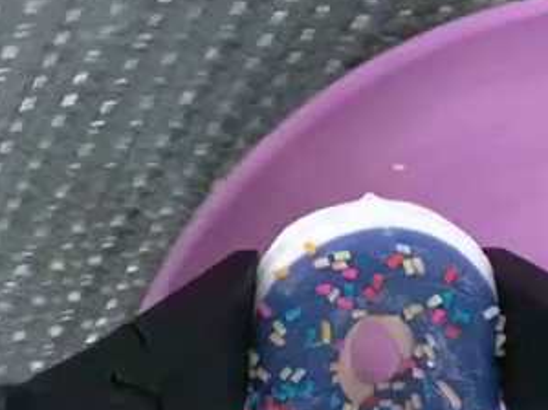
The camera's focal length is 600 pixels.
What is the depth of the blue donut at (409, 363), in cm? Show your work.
Real size ≈ 3.7 cm
Endpoints: (251, 357), (497, 367)
Apparent size = sqrt((497 - 251)^2 + (367 - 357)^2) = 246 px
Distance = focal length * real size / apparent size = 600 * 3.7 / 246 = 9.0 cm
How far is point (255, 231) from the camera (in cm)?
11.5
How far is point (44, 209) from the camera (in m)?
0.12
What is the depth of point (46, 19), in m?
0.12
